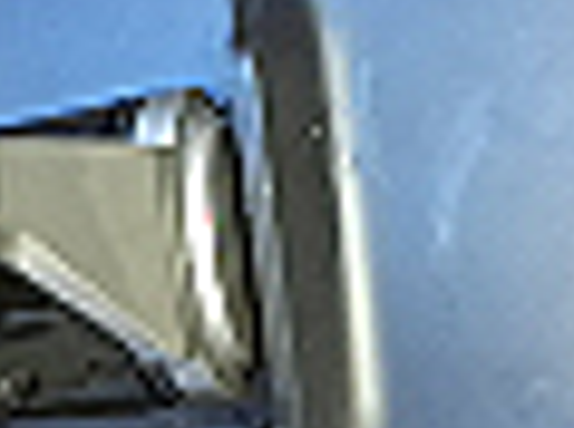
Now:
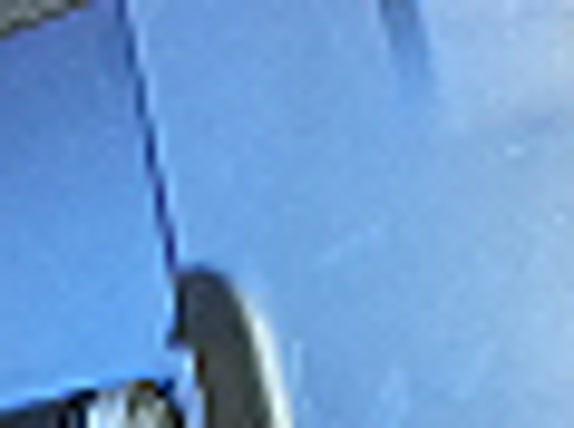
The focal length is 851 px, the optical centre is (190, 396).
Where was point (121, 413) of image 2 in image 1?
[172, 119]
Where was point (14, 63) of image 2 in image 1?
out of view
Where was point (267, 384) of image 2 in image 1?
[331, 105]
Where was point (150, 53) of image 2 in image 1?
out of view
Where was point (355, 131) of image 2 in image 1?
out of view
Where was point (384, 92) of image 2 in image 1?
out of view
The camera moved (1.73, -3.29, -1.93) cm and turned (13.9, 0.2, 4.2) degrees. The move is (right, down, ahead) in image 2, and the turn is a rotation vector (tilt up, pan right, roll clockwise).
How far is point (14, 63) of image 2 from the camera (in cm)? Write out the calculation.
In image 1: out of view, so can't triangulate
Depth by eye ~ 52.3 cm
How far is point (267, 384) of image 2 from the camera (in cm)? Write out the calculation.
In image 1: (331, 105)
Lens distortion: small
Without the rotation = (331, 105) rotated by (-13.9, -0.2, -4.2) degrees = (308, 313)
Disparity in y = 313 - 384 = -71 px
Pixels from centre = 313 - 396 = -83 px
Depth = (focal length * move down - pixels from centre * move ahead) / disparity = (851 * (-3.29) - (-83) * (-1.93)) / (-71) = (-2799.79 - 160.19) / (-71) = -2959.98 / (-71) = 41.7 cm
